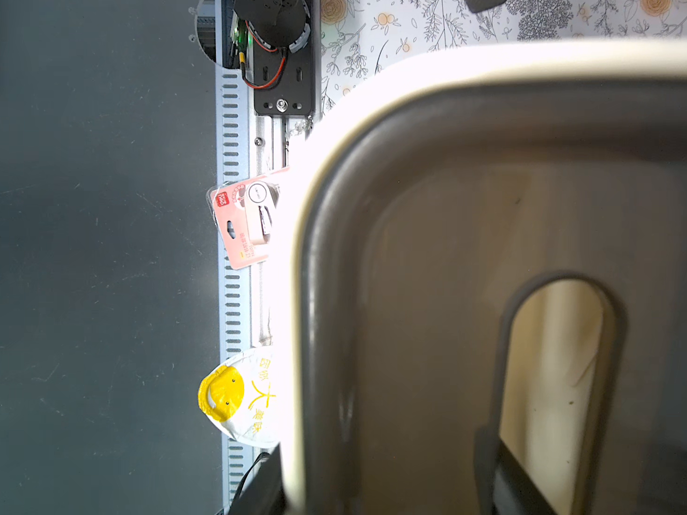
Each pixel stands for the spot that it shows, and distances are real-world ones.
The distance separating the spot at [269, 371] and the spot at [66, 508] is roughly 36.7 cm.
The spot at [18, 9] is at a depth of 44.6 cm.
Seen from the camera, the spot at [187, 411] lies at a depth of 43.2 cm.
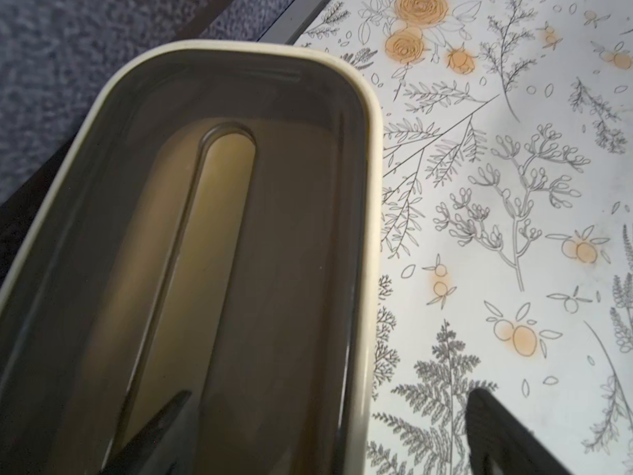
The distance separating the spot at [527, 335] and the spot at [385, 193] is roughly 9.6 cm.
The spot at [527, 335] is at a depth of 16.8 cm.
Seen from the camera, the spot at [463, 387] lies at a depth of 16.3 cm.
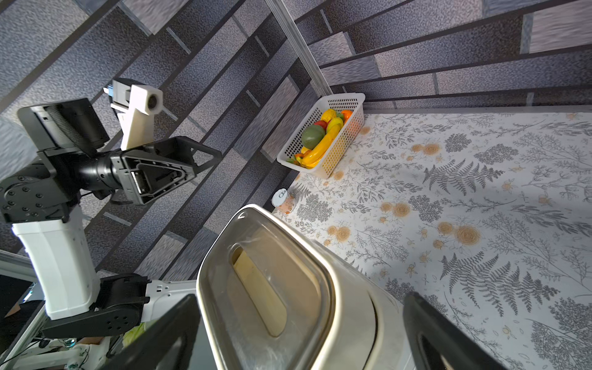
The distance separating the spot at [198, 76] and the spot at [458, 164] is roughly 77.3 cm.
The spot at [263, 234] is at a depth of 22.0 cm.
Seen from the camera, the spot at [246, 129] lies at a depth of 77.5 cm.
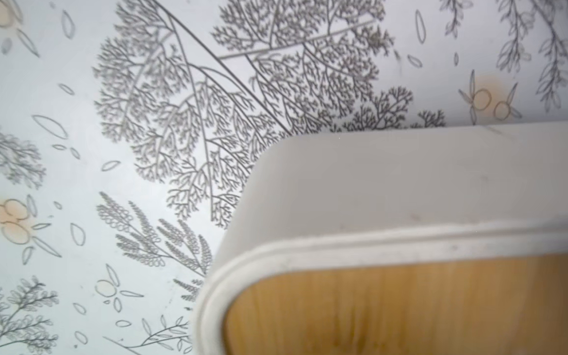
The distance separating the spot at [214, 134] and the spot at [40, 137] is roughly 6.1 cm.
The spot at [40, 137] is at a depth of 13.4 cm.
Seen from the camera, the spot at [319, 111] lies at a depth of 12.4 cm.
